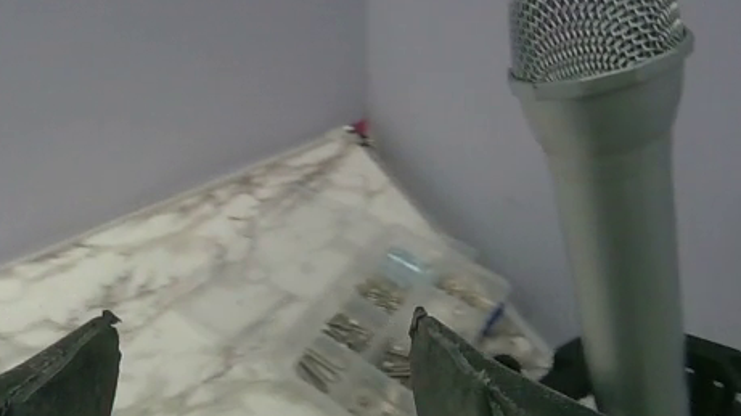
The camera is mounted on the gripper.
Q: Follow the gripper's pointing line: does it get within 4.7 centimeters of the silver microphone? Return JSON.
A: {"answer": false}
